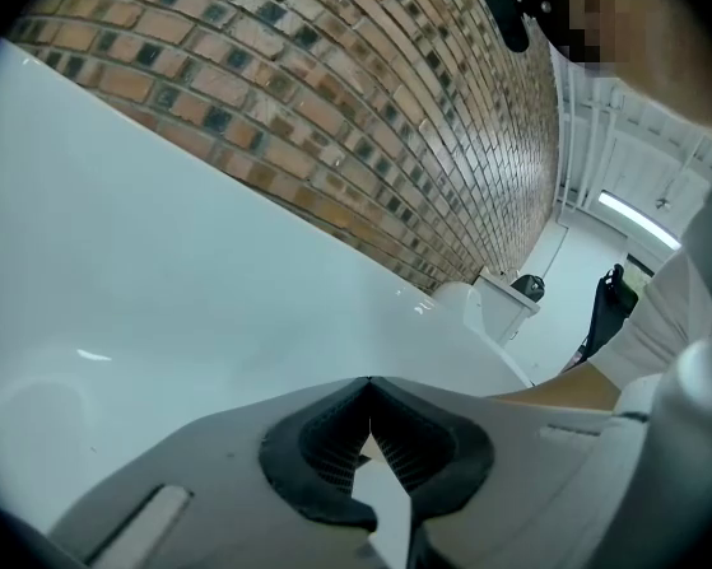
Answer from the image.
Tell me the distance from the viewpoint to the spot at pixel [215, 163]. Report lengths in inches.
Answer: Maybe 10.7 in.
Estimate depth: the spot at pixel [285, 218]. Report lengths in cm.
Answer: Roughly 37.2 cm from the viewpoint.
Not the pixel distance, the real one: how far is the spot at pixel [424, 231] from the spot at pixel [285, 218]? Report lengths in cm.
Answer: Just about 51.8 cm.
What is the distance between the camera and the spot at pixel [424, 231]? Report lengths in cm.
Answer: About 68.5 cm.
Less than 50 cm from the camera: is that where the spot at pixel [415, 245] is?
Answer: no
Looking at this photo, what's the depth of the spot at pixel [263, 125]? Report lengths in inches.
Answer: Maybe 10.8 in.
